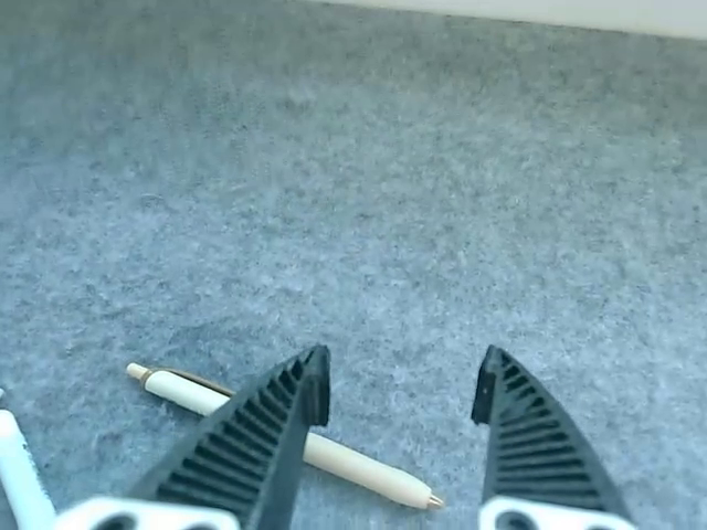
Seen from the camera, the cream pen at (365,469) lies at a depth of 7.6 inches.
Of the pair point (7,281) and point (558,513), the one farther out is point (7,281).
Looking through the camera, point (418,92) is about 13.5 inches away.
